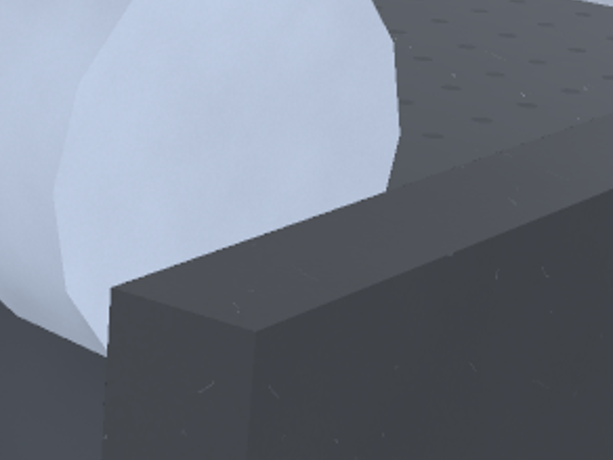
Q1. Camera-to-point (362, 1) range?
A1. The camera is 58.6 cm from point (362, 1).

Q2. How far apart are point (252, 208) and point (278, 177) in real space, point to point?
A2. My estimate is 1.0 cm.

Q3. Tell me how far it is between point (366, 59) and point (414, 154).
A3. My estimate is 73.1 cm.

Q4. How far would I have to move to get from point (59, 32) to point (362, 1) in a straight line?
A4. About 8.1 cm, straight-line.

